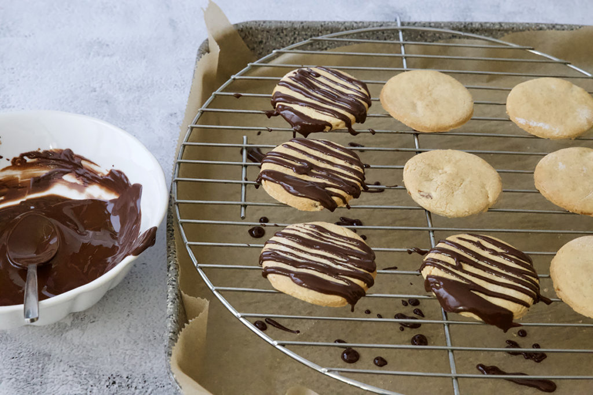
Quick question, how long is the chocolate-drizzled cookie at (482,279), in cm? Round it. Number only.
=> 7
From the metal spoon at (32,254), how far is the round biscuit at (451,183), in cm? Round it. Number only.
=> 25
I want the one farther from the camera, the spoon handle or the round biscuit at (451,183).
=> round biscuit
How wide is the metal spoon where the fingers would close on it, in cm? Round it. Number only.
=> 3
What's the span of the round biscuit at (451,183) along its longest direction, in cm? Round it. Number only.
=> 6
